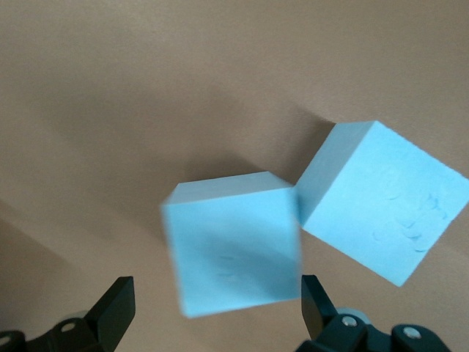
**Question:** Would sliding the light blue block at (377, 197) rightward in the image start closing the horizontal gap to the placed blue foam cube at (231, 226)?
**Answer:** no

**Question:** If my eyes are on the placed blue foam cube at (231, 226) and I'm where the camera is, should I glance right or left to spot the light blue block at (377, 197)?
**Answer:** right

